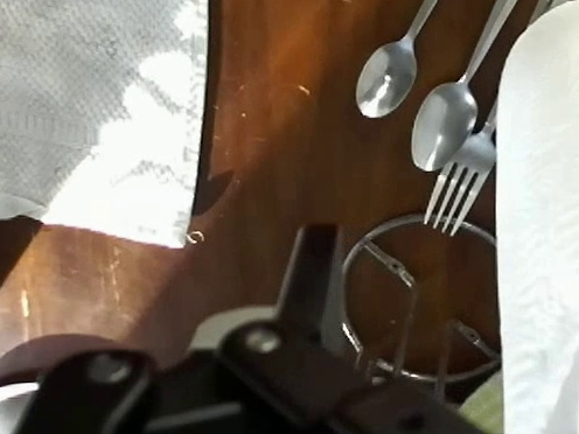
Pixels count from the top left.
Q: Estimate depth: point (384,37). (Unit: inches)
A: around 18.9 in
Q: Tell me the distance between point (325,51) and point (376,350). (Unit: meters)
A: around 0.204 m
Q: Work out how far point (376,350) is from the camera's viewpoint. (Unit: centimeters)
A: around 57.3 cm
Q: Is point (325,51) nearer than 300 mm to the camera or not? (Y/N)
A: N
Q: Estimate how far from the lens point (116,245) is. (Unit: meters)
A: around 0.585 m
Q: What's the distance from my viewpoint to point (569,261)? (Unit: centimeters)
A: around 23.5 cm
